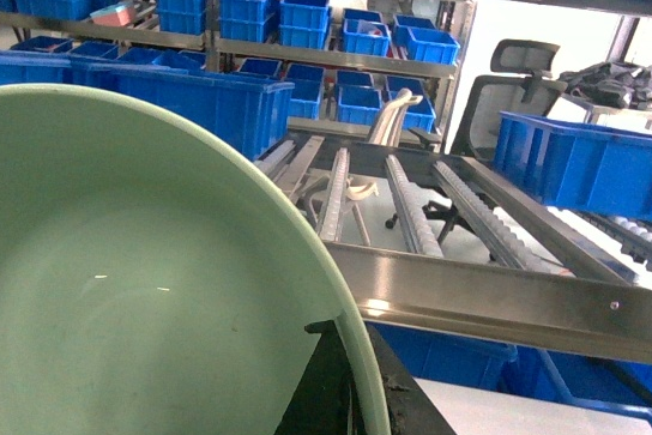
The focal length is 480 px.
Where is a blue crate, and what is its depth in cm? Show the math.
Location: (573, 165)
Edge pixels: (584, 209), (597, 127)
Size in pixels = sqrt((597 - 584)^2 + (209 - 127)^2) = 83 px
Physical size ≈ 17.5 cm
Depth = focal length * physical size / size in pixels = 480 * 17.5 / 83 = 101.2 cm
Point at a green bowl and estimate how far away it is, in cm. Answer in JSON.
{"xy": [122, 285], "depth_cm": 12.2}
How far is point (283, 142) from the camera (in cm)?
133.9
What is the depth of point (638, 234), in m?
0.934
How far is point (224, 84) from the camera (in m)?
1.006
